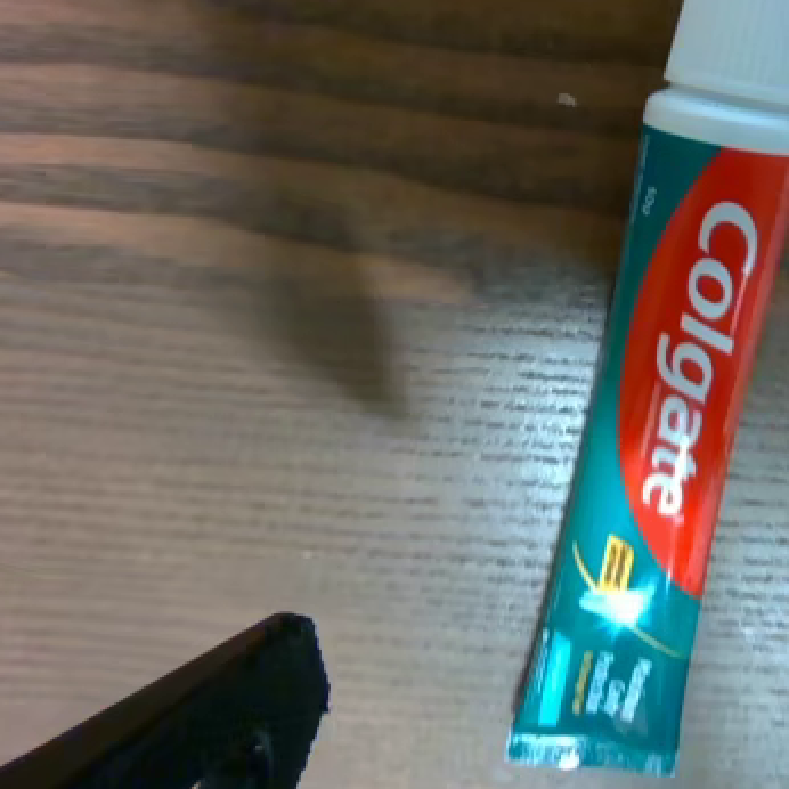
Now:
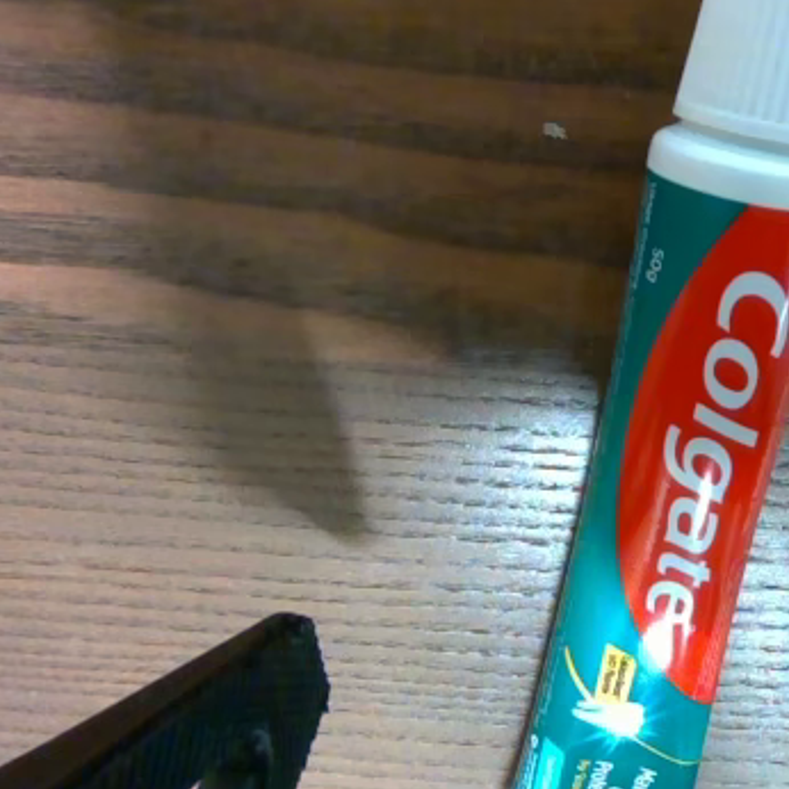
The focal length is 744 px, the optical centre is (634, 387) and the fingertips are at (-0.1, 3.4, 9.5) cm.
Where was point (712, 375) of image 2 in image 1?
[695, 289]
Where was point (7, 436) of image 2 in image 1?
[100, 364]
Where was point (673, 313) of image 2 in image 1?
[663, 238]
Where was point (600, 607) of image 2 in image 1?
[604, 501]
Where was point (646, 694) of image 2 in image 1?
[643, 583]
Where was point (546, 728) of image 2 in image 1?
[555, 620]
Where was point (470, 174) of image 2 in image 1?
[497, 137]
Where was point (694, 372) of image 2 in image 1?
[680, 287]
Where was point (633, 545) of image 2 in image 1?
[631, 442]
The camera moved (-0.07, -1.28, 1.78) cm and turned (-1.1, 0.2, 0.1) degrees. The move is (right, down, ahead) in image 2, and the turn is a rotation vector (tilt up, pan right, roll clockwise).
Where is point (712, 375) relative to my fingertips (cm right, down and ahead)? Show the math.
In image 1: (695, 289)
Lens distortion: small
Corrected for the turn = (695, 289) rotated by (1.1, -0.2, -0.1) degrees = (692, 274)
Disparity in y = 274 - 375 = -101 px
Pixels from centre = 274 - 387 = -113 px
Depth = (focal length * move down - pixels from centre * move ahead) / disparity = (744 * (-1.28) - (-113) * 1.78) / (-101) = (-952.32 - (-201.14)) / (-101) = -751.18 / (-101) = 7.4 cm
Right of the camera = (x - centre x) * depth / focal length = (712 - 634) * 7.4 / 744 = 0.8 cm
Down from the camera = (y - centre y) * depth / focal length = (375 - 387) * 7.4 / 744 = -0.1 cm
Offset = (right, down, depth) - fingertips = (0.8, -0.1, 7.4) - (-0.1, 3.4, 9.5) = (0.9, -3.5, -2.1) cm
Is that point where the fingertips would close? no
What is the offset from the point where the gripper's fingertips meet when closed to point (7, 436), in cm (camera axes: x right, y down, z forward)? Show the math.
In image 1: (100, 364)
Lens distortion: small
Corrected for the turn = (100, 364) rotated by (1.1, -0.2, -0.1) degrees = (96, 351)
Disparity in x = 96 - 7 = 89 px
Pixels from centre = 96 - 634 = -538 px
Depth = (focal length * move right - pixels from centre * move ahead) / disparity = (744 * (-0.07) - (-538) * 1.78) / 89 = (-52.08 - (-957.64)) / 89 = 905.56 / 89 = 10.2 cm
Right of the camera = (x - centre x) * depth / focal length = (7 - 634) * 10.2 / 744 = -8.6 cm
Down from the camera = (y - centre y) * depth / focal length = (436 - 387) * 10.2 / 744 = 0.7 cm
Offset = (right, down, depth) - fingertips = (-8.6, 0.7, 10.2) - (-0.1, 3.4, 9.5) = (-8.5, -2.7, 0.7) cm
Is that point where the fingertips would close? no
